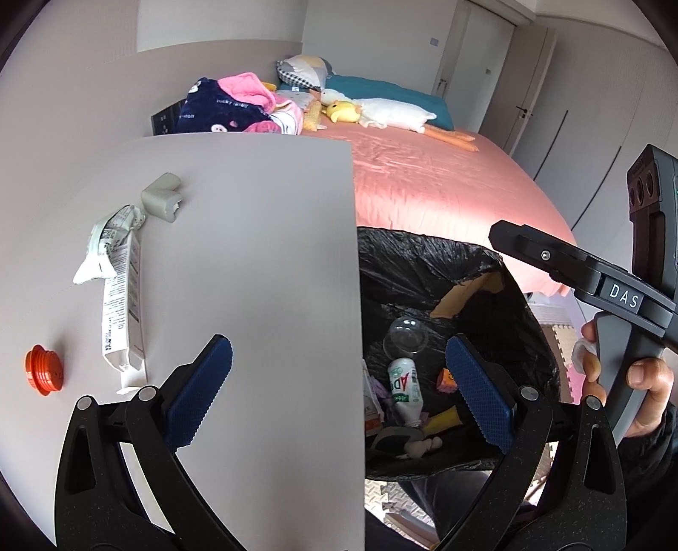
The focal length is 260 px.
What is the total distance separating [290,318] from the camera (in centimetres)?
21.4

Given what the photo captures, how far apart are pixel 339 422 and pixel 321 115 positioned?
163.3 centimetres

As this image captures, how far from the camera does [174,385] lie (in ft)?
0.226

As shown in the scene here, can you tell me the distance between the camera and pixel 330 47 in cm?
197.1

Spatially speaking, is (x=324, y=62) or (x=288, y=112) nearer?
(x=288, y=112)

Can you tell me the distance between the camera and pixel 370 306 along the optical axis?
51.0 cm

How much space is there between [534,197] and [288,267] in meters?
1.629

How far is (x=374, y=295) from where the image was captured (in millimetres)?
518

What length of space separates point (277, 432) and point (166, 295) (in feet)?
0.501

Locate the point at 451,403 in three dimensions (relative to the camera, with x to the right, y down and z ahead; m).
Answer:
(0.221, 0.253, 0.440)

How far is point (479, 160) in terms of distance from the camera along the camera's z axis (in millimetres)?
1373

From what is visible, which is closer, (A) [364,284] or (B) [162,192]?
(B) [162,192]

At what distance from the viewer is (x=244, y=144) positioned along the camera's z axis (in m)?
0.409

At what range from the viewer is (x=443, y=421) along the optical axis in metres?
0.404

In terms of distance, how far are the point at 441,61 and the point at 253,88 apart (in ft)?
9.268

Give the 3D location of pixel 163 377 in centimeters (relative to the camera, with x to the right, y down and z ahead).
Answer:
(-13.5, 7.9, 15.7)

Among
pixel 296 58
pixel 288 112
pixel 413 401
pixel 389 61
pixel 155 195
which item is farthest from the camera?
pixel 389 61

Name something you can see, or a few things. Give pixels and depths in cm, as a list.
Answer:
- dresser (253,237): 26.6 cm
- bottle (403,384): 43.7 cm
- bin (429,254): 45.7 cm
